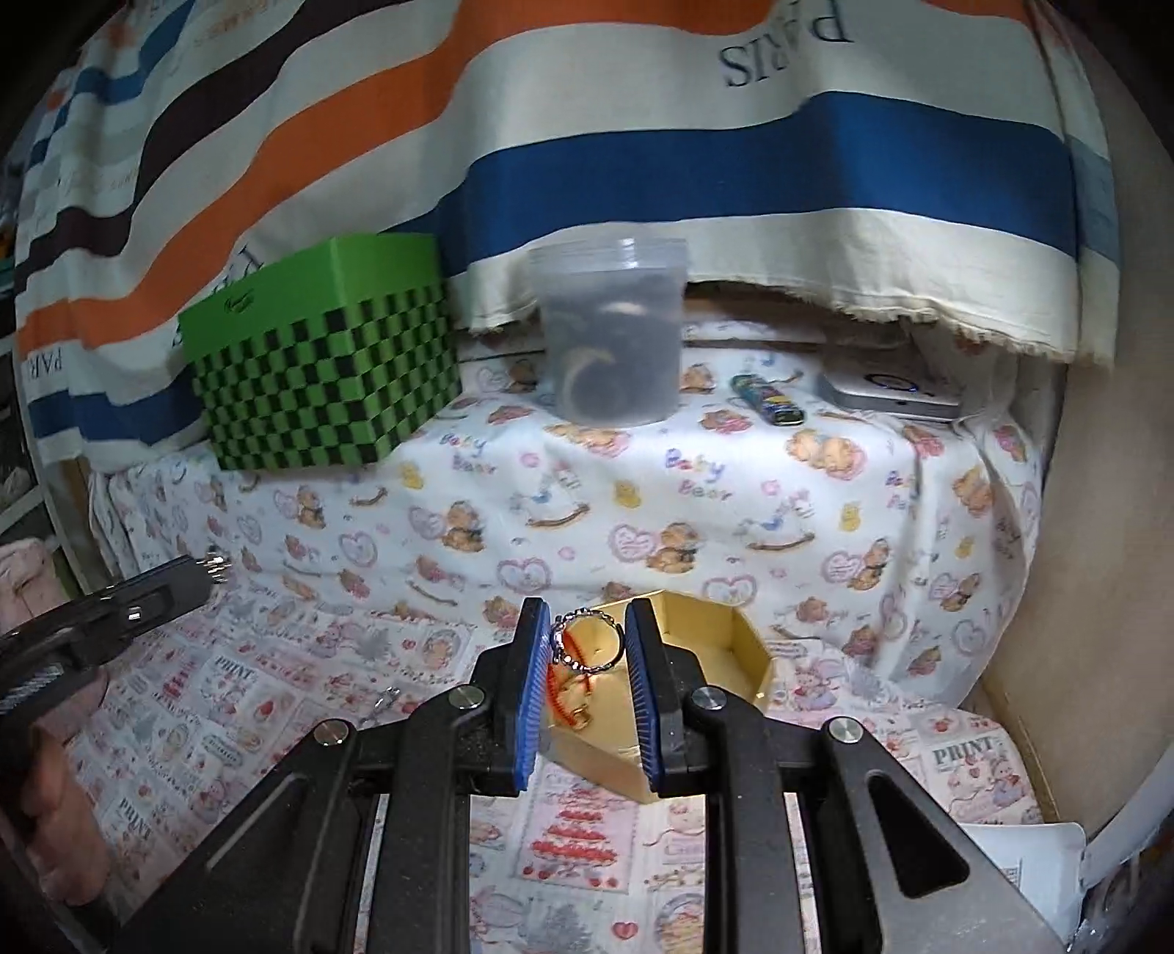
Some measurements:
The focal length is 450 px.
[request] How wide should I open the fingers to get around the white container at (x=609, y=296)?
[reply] 0.078 meters.
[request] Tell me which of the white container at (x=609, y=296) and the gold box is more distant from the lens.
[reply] The white container.
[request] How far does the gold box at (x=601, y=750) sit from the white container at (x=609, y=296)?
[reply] 0.219 meters.
